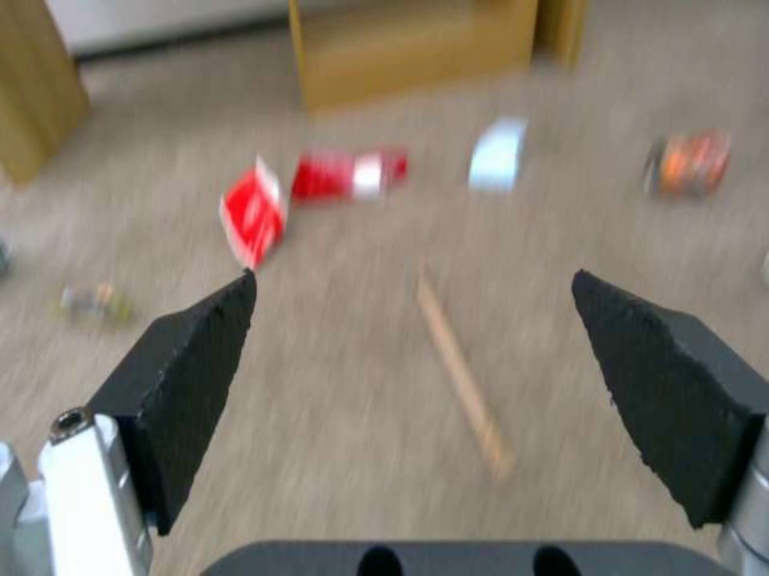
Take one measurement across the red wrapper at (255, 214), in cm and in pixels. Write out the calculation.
True span ~ 12.6 cm
Edge pixels: (229, 191), (281, 238)
Apparent span = sqrt((281 - 229)**2 + (238 - 191)**2) = 70 px
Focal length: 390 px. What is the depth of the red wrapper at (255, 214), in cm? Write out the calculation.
Depth = focal length * true span / apparent span = 390 * 12.6 / 70 = 70.2 cm
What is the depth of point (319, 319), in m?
0.552
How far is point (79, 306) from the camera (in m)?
0.614
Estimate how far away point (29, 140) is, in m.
0.881
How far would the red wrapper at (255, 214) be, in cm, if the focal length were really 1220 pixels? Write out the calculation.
Depth = focal length * true span / apparent span = 1220 * 12.6 / 70 = 219.6 cm
